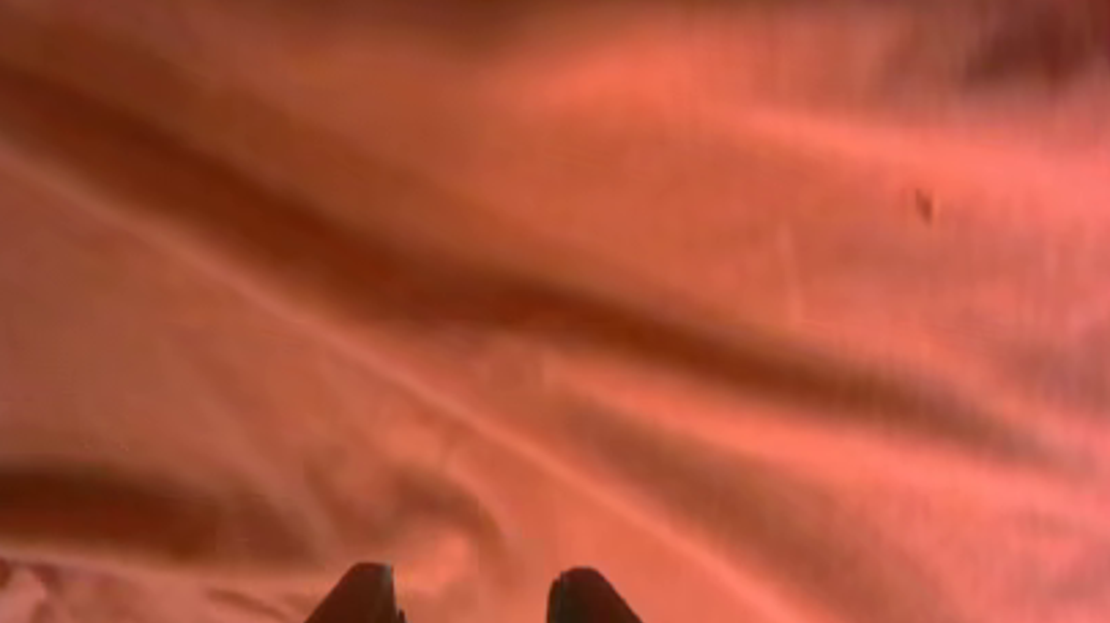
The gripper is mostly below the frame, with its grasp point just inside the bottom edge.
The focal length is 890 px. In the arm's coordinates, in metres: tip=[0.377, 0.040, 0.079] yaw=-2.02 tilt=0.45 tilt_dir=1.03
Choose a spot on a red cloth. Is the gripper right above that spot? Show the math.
Red cloth: pixel (488, 192)
Going straight down, the gripper lands at: (669, 314)
Gap right in the picture ~ -0.038 m
Gap up in the picture ~ 0.019 m
Picture right, in the arm's axes = (cos(yaw), sin(yaw)) = (cos(-2.02), sin(-2.02)) = (-0.434, -0.901)
Picture up, in the arm's axes = (-sin(yaw), cos(yaw)) = (0.901, -0.434)
Move = gap right * picture right + gap up * picture up = -0.038 * (-0.434, -0.901) + 0.019 * (0.901, -0.434) = (0.034, 0.026) m
Target = tip + move = (0.377, 0.040) + (0.034, 0.026) = (0.411, 0.066) m
Distance to move = sqrt(0.034**2 + 0.026**2) = 0.043 m
Lined up (within 0.02 m)? 0.043 >= 0.02, so no
